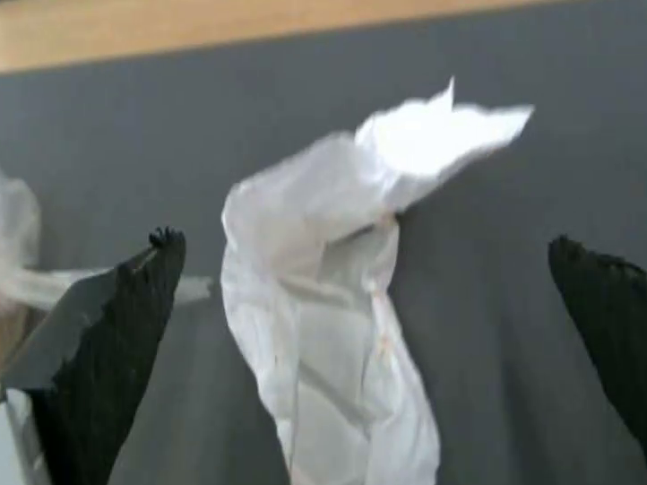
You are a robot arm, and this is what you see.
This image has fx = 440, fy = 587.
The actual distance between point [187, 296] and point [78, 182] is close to 9 cm.
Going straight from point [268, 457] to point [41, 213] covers 14 cm.
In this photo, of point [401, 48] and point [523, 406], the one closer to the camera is point [523, 406].
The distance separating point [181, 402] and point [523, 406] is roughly 11 cm.
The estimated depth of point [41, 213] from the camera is 20 cm.
